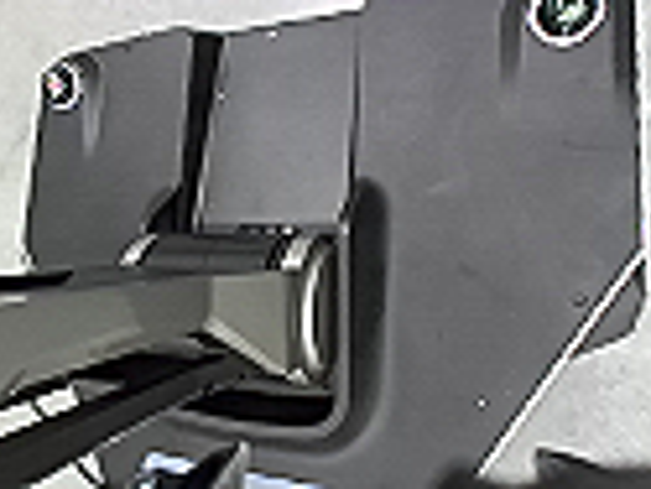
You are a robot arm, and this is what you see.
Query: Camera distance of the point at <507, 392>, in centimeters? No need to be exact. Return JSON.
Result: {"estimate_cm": 36}
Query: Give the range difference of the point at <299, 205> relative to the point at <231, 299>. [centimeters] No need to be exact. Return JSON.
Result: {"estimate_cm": 19}
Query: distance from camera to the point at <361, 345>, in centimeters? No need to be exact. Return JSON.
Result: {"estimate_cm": 39}
